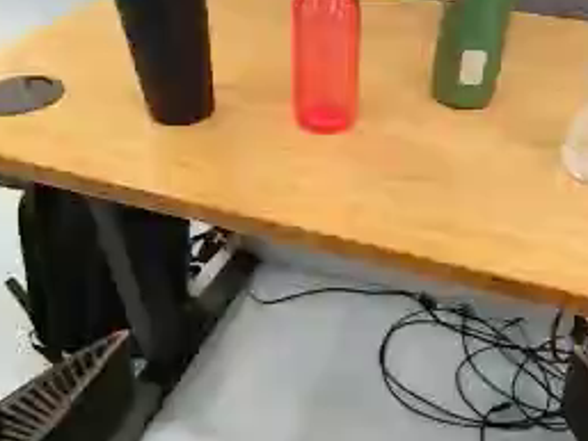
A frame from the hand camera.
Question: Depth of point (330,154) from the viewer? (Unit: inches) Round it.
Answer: 21 in

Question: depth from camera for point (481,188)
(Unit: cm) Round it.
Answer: 49 cm

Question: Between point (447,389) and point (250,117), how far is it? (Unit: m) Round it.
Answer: 0.76 m

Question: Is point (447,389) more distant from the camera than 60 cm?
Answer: yes

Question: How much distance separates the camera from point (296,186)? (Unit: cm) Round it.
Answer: 50 cm

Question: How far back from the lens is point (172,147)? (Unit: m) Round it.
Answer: 0.56 m

